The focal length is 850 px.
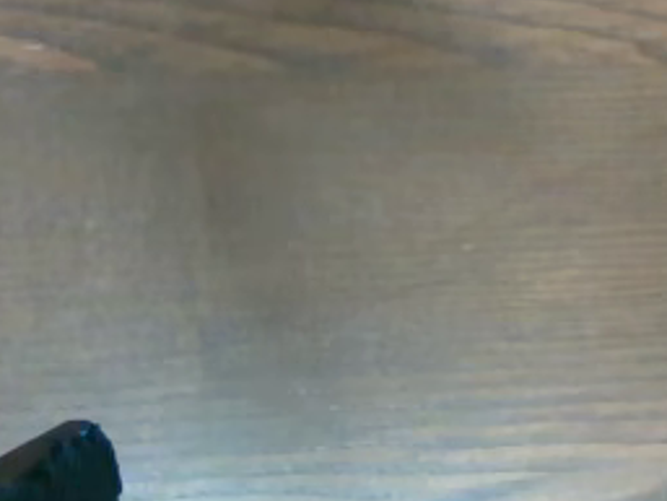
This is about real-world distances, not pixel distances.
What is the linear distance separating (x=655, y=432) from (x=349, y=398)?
13.4 centimetres

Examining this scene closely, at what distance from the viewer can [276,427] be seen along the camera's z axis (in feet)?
1.140

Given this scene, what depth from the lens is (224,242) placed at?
35.5 centimetres

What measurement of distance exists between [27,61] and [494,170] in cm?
19.5

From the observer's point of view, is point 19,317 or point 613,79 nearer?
point 19,317

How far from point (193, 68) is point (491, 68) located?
12.9 centimetres

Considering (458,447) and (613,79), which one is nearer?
(458,447)

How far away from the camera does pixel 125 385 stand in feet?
1.135

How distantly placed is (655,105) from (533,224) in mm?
86

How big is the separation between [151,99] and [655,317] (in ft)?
0.772

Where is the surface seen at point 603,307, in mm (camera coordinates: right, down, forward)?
(119, 26, 362)

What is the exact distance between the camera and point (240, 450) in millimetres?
345

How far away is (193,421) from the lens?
346 millimetres

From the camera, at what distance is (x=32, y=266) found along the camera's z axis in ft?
1.146

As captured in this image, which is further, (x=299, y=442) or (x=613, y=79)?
(x=613, y=79)

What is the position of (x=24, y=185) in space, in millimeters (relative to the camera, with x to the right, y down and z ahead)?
(-116, -26, 353)

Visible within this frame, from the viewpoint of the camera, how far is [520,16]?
0.377m

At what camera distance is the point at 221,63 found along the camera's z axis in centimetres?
36.4

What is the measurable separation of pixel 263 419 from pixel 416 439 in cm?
6.1

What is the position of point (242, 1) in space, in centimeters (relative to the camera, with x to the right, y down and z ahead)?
(-3.8, -10.7, 36.8)

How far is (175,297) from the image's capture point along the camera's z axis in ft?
1.151
